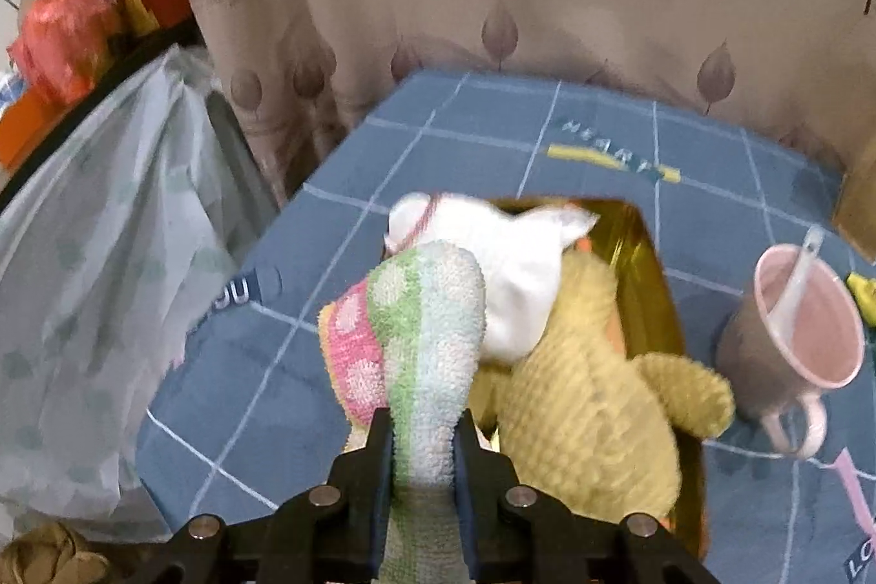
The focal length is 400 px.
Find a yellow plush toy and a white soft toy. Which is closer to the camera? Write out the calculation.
Yellow plush toy: pixel (590, 397), depth ≈ 15.1 cm
White soft toy: pixel (506, 268), depth ≈ 18.1 cm
Depths: 15.1 < 18.1
Answer: yellow plush toy
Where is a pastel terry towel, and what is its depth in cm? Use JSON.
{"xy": [422, 320], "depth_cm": 11.4}
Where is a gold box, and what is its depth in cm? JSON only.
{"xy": [654, 281], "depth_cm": 21.3}
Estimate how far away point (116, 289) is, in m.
0.53
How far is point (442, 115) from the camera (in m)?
0.41
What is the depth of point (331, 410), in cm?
24.7
